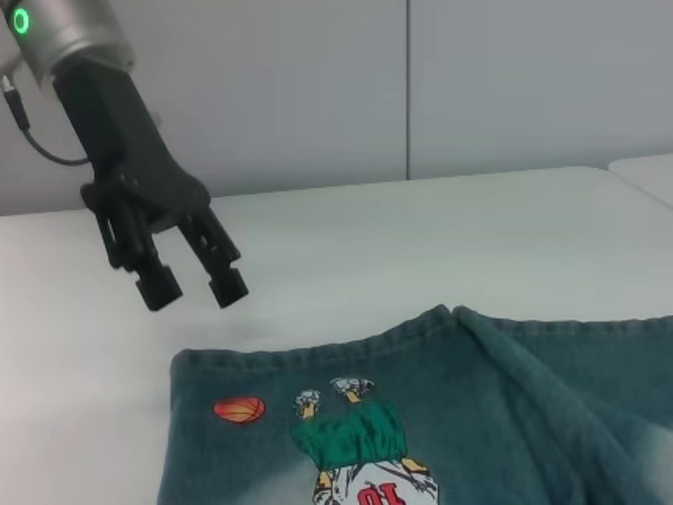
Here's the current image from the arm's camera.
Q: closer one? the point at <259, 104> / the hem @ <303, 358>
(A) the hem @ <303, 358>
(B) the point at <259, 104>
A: (A)
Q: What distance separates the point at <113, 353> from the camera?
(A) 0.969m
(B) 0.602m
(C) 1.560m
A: (B)
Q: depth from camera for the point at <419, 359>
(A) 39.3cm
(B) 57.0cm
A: (B)
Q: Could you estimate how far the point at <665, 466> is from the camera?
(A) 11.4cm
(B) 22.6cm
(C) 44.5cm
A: (C)
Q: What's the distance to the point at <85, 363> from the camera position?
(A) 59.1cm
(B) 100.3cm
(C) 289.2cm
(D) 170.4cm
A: (A)
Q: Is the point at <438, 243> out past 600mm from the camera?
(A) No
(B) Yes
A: (B)
